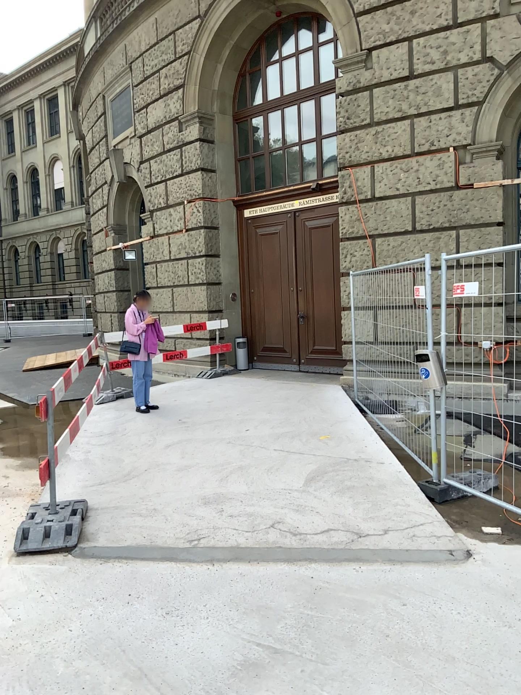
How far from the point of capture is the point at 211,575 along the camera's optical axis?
3.39m

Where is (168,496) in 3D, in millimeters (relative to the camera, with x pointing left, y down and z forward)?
(745, 1207, 4609)

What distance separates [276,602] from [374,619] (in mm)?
509

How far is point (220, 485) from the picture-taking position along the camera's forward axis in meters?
4.84

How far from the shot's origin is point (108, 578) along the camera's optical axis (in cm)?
338

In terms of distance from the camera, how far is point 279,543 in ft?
12.4

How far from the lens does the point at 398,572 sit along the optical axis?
3.37 m

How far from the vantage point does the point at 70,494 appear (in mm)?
4699

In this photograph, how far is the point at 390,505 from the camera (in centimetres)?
436

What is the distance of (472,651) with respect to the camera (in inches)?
102

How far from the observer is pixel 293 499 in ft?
14.8

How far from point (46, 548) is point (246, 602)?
1476 millimetres

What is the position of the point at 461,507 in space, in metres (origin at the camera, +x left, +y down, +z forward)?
(-1.53, 1.24, 4.43)

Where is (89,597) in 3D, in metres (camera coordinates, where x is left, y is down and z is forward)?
(0.94, 1.37, 3.15)

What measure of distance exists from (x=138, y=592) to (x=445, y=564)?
5.90ft
